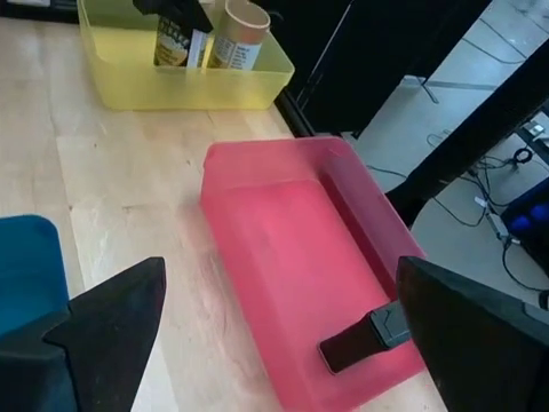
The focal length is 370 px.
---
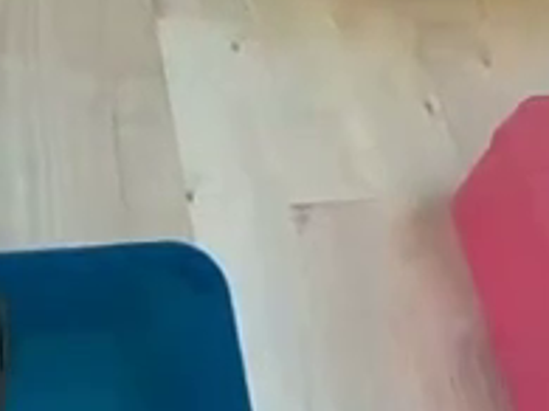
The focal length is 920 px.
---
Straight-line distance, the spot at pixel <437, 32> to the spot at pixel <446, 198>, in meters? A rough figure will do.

Somewhere around 0.10 m.

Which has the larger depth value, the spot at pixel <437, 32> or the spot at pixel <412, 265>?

The spot at pixel <437, 32> sits farther back.

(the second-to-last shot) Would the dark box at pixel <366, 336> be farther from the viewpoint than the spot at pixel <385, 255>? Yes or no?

No

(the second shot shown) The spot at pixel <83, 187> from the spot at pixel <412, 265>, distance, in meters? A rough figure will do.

Straight line: 0.15 m.

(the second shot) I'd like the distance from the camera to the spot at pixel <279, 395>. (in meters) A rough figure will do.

I'd estimate 0.37 m.

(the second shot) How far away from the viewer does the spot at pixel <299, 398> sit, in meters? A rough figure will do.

The depth is 0.37 m.

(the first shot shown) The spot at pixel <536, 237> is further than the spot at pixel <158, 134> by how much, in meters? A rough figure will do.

1.69 m behind.

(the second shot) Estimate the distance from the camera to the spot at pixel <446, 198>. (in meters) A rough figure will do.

Roughly 0.44 m.

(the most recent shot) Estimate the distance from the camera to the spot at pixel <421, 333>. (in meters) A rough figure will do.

I'd estimate 0.40 m.

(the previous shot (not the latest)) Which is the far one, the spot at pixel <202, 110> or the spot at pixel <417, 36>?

The spot at pixel <417, 36> is more distant.

